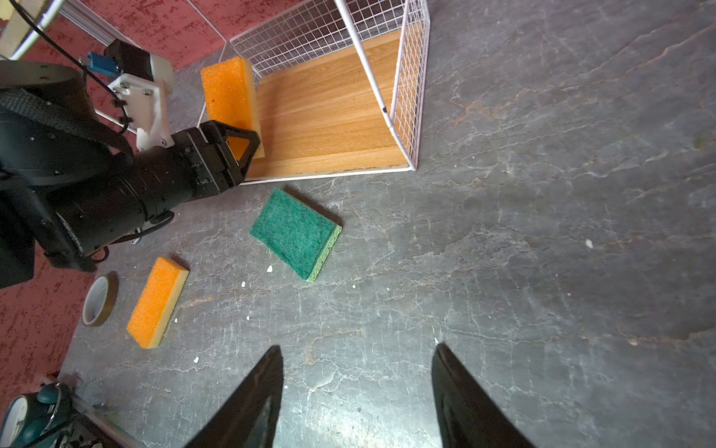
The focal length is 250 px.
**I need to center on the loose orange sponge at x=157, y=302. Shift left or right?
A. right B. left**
B.

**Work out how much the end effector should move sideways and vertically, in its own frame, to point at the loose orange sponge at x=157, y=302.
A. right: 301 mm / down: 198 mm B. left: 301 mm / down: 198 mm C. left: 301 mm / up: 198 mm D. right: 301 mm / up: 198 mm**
B.

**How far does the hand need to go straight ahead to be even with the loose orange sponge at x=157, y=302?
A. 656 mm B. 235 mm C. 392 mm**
B.

